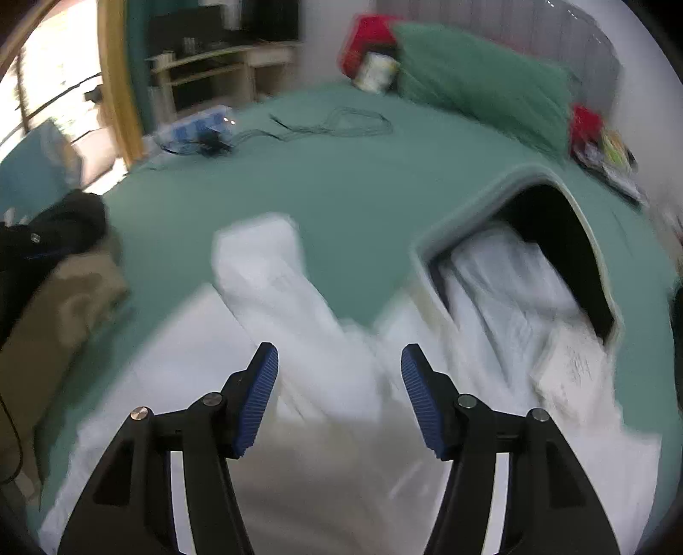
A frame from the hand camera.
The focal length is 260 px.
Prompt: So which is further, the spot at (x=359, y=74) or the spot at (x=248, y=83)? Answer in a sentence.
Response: The spot at (x=248, y=83) lies farther out.

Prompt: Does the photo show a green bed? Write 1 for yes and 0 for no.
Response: 1

